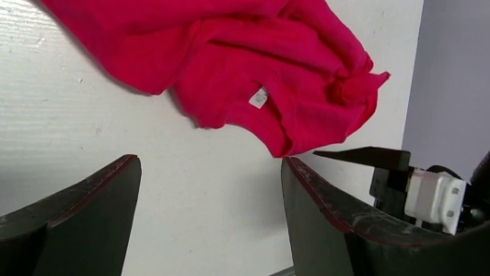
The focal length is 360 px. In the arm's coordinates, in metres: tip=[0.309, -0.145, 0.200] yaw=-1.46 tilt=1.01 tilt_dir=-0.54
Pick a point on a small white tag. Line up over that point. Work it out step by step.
Small white tag: pixel (259, 100)
Going straight down, the gripper lands at: (54, 121)
Error right in the image ≈ 0.224 m
Error up in the image ≈ 0.006 m
Image right, in the arm's axes = (cos(yaw), sin(yaw)) = (cos(-1.46), sin(-1.46)) = (0.111, -0.994)
Image up, in the arm's axes = (-sin(yaw), cos(yaw)) = (0.994, 0.111)
Move = error right × image right + error up × image up = 0.224 × (0.111, -0.994) + 0.006 × (0.994, 0.111) = (0.031, -0.222) m
Target = tip + move = (0.309, -0.145) + (0.031, -0.222) = (0.340, -0.367) m
Length of the move = √(0.031² + (-0.222)²) = 0.224 m
Lined up before moving (within 0.02 m)? 0.224 ≥ 0.02, so no
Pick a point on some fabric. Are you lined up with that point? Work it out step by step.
Fabric: pixel (195, 1)
Going straight down, the gripper lands at: (54, 121)
Error right in the image ≈ 0.095 m
Error up in the image ≈ 0.095 m
Image right, in the arm's axes = (cos(yaw), sin(yaw)) = (cos(-1.46), sin(-1.46)) = (0.111, -0.994)
Image up, in the arm's axes = (-sin(yaw), cos(yaw)) = (0.994, 0.111)
Move = error right × image right + error up × image up = 0.095 × (0.111, -0.994) + 0.095 × (0.994, 0.111) = (0.105, -0.084) m
Target = tip + move = (0.309, -0.145) + (0.105, -0.084) = (0.414, -0.229) m
Length of the move = √(0.105² + (-0.084)²) = 0.134 m
Lined up (within 0.02 m)? 0.134 ≥ 0.02, so no
